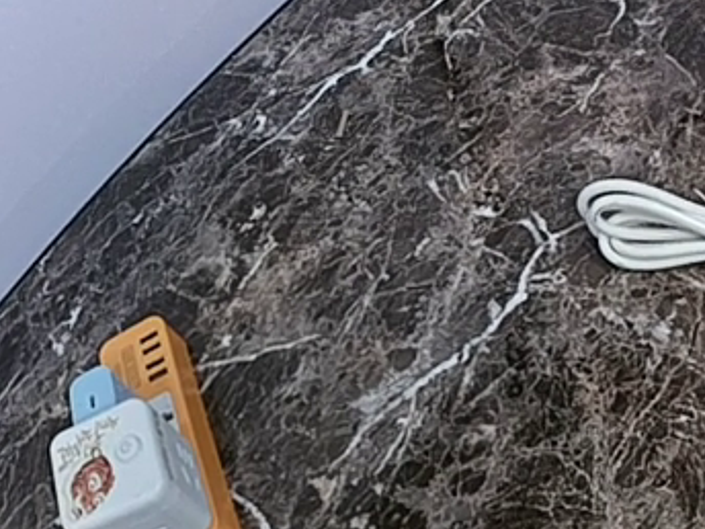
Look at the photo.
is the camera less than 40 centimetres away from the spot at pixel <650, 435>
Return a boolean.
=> True
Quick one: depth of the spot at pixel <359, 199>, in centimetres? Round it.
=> 48
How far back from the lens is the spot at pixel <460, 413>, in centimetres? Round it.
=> 36
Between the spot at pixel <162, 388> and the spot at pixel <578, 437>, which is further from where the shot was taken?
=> spot at pixel <162, 388>
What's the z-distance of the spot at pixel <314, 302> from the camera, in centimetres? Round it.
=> 44
